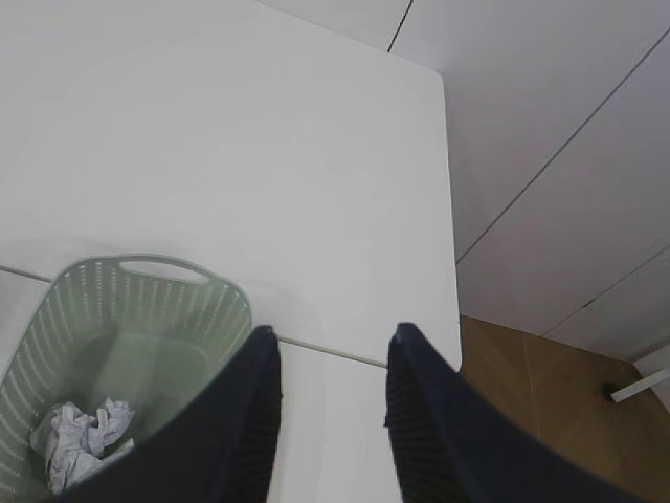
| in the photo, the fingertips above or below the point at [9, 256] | below |
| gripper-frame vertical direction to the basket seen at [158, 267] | down |
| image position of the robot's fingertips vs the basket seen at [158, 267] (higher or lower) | lower |
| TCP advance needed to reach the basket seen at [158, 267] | 27 centimetres |
